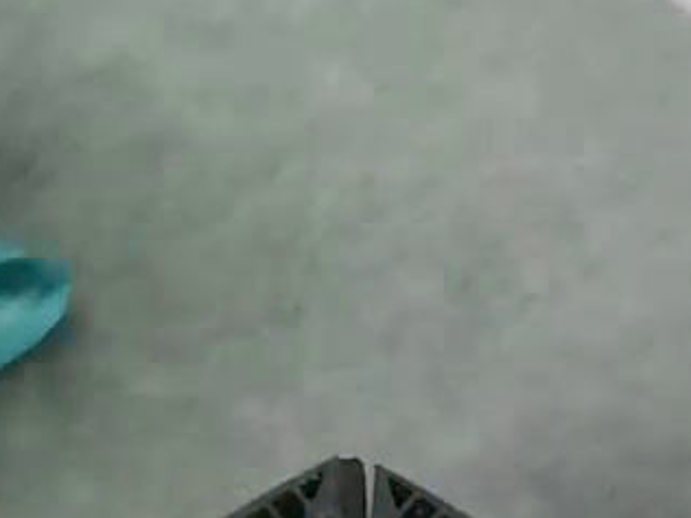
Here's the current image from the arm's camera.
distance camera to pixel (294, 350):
35.7cm.
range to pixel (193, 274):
36.0cm.
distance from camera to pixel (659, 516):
35.9cm.
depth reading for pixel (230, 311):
35.8cm.
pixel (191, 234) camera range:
36.5cm.
